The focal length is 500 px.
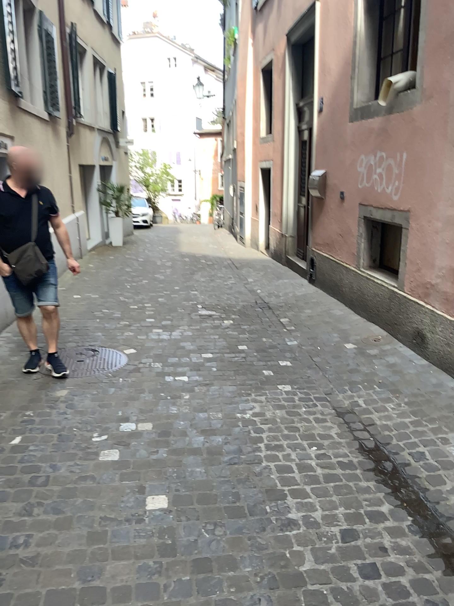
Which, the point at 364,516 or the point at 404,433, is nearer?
the point at 364,516

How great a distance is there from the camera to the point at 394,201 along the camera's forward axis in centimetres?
417

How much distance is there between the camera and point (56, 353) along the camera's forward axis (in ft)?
13.0

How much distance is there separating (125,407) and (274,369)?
120cm

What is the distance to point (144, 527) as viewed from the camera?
2055 millimetres

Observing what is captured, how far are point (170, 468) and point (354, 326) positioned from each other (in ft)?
8.78

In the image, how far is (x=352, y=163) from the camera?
4996mm

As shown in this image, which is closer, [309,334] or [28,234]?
[28,234]

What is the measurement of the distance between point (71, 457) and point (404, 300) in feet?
9.37

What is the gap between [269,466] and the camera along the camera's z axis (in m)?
2.52

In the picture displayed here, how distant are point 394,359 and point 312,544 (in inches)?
82.9

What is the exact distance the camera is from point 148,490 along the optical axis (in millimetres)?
2299

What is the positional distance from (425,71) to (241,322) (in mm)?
2610

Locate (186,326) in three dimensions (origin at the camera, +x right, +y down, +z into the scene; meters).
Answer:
(-0.37, 0.29, 4.75)

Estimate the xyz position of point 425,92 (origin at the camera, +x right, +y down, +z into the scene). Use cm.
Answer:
(145, -148, 365)

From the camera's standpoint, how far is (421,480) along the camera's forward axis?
2.39m

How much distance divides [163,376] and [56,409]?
810 millimetres

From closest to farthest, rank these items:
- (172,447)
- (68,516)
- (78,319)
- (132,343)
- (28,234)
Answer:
(68,516) → (172,447) → (28,234) → (132,343) → (78,319)

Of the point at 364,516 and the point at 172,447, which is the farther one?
the point at 172,447

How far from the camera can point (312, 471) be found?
248cm

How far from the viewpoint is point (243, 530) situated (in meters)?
2.06

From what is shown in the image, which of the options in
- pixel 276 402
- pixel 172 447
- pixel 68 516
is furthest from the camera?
pixel 276 402

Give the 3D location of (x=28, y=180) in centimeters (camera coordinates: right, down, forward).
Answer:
(-136, -80, 345)
